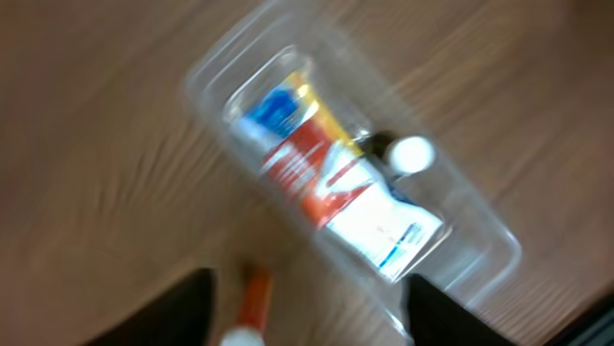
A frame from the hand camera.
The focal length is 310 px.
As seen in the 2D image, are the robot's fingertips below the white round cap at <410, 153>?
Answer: yes
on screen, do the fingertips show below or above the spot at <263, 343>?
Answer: above
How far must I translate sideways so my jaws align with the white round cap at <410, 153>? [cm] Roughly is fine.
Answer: right 8
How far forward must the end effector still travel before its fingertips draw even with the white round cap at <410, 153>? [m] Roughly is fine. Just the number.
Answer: 0.16
